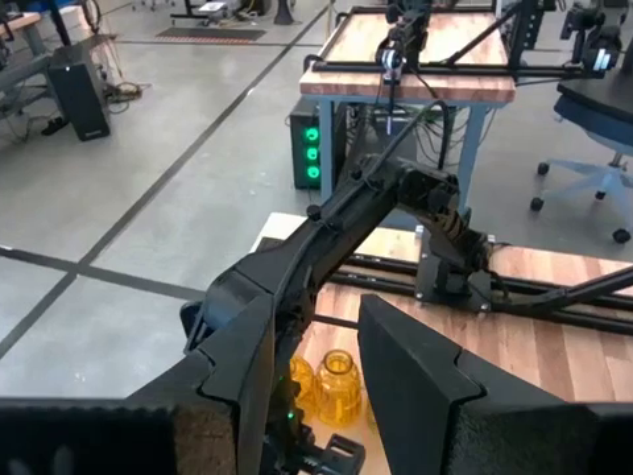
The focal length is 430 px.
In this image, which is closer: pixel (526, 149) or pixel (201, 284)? Pixel (201, 284)
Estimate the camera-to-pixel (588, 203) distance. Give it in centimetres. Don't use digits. Two hundred thirty-one centimetres
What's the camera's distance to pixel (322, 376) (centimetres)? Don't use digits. Fifty-two centimetres
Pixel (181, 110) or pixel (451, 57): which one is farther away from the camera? Pixel (181, 110)
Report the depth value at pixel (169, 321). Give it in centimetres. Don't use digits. One hundred eighty-six centimetres
